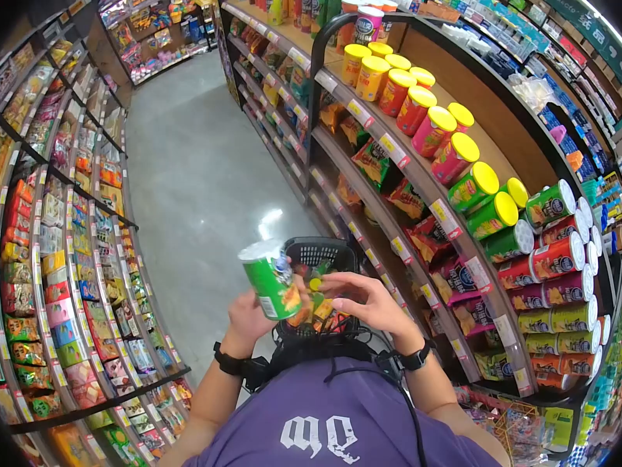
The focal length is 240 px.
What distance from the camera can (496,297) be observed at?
1.401ft

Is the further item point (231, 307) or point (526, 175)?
point (526, 175)

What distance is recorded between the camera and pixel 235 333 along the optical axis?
385 millimetres

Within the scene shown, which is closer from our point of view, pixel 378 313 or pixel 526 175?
pixel 378 313

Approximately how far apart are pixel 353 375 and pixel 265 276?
0.823 ft

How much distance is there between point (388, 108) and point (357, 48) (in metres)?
0.193

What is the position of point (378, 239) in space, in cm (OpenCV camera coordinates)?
(30.4, 2.7, 105.3)

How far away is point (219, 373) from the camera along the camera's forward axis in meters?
0.369

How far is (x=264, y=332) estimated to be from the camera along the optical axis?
415 mm

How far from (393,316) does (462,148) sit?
1.158 feet

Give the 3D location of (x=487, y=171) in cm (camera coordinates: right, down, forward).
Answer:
(35.4, -12.5, 37.3)

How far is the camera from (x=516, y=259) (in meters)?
0.377

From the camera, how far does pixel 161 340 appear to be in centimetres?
131.1

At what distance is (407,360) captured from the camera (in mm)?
368

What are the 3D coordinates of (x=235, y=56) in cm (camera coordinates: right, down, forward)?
(-64.4, -148.6, 153.3)

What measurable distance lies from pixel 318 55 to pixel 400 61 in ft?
0.810

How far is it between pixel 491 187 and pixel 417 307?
0.757m

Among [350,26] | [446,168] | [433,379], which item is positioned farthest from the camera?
[350,26]

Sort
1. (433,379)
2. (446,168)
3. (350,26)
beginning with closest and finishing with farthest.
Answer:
(433,379), (446,168), (350,26)

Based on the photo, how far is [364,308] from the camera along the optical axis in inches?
14.32

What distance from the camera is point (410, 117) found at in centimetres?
48.2

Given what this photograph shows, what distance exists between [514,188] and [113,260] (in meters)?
2.008

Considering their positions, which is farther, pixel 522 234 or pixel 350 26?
pixel 350 26
